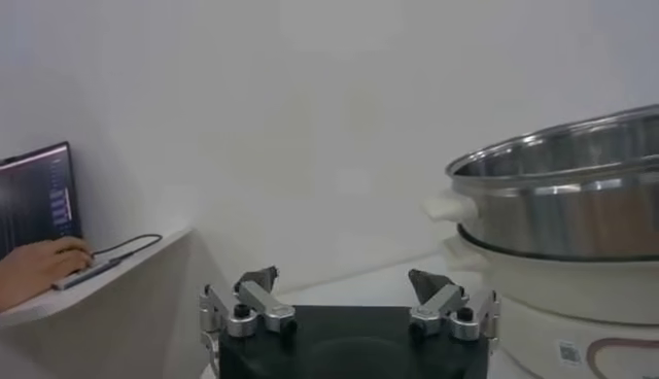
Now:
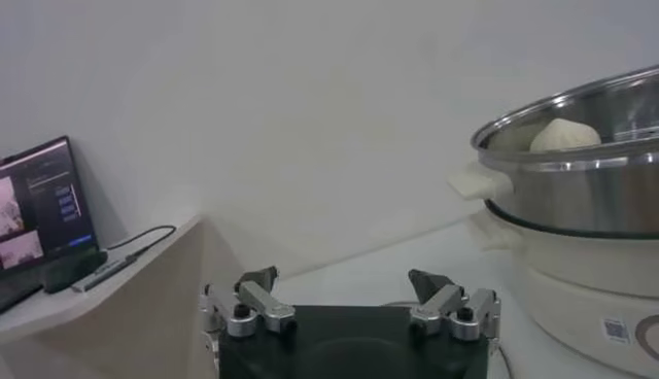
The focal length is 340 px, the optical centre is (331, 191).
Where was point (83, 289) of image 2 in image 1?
[63, 287]
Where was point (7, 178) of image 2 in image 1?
[4, 178]
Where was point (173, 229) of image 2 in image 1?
[159, 237]
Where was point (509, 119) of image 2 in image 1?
[483, 153]
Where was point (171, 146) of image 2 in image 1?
[168, 158]
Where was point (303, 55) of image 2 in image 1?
[301, 81]
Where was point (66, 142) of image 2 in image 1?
[66, 148]
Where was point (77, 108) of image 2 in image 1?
[82, 116]
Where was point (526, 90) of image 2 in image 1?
[509, 129]
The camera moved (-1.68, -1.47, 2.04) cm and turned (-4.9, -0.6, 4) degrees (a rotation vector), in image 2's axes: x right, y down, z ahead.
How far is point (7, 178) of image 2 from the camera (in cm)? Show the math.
Match in image 1: (4, 178)
Lens distortion: small
Corrected for the turn = (4, 178) rotated by (4.9, 0.6, -4) degrees = (8, 172)
Disparity in y = 172 - 178 = -6 px, too small to triangulate
Depth ≈ 72.3 cm
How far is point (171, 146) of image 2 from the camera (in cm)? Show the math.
Match in image 1: (168, 158)
Lens distortion: small
Corrected for the turn = (168, 158) rotated by (4.9, 0.6, -4) degrees = (168, 140)
Disparity in y = 140 - 146 = -6 px, too small to triangulate
Depth ≈ 70.0 cm
